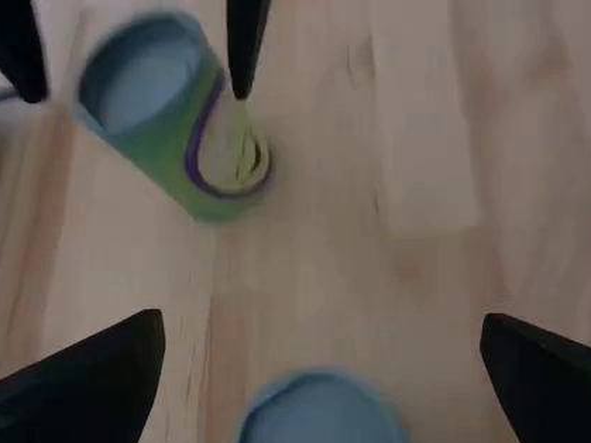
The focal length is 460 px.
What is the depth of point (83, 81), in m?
0.189
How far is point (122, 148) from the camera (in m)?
0.187
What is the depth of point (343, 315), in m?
0.203
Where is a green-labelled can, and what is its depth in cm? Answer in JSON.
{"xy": [158, 106], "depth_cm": 17.3}
